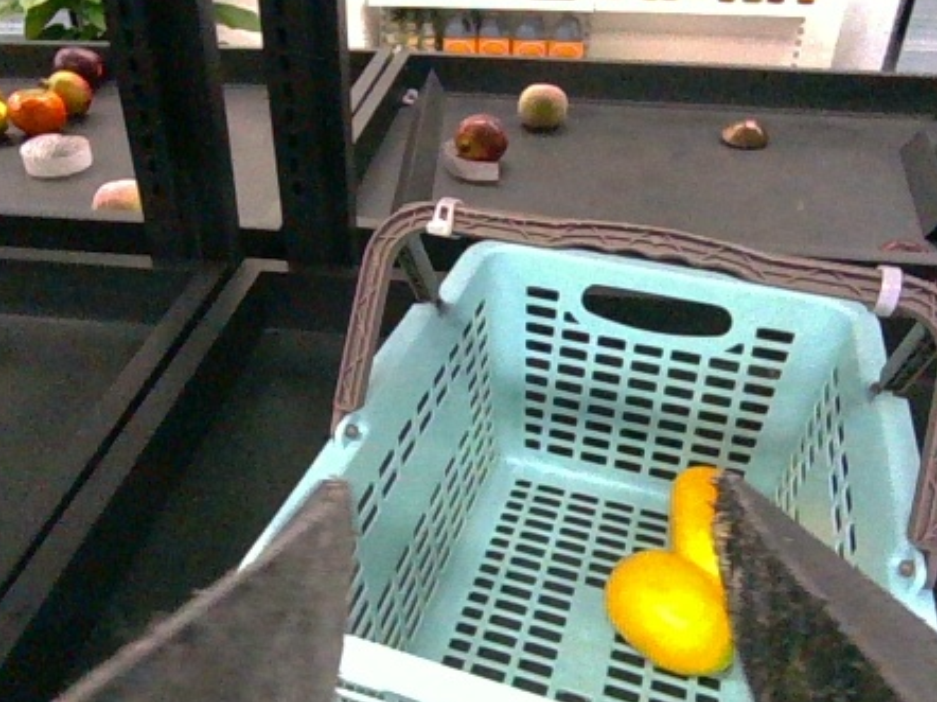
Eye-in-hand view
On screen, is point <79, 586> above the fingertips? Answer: No.
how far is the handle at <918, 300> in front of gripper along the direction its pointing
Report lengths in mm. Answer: 244 mm.
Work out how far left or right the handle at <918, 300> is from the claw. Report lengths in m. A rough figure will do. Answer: 0.20 m right.
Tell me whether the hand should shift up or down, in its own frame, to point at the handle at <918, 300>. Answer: Down.
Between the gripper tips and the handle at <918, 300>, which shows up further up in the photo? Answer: The handle at <918, 300>.
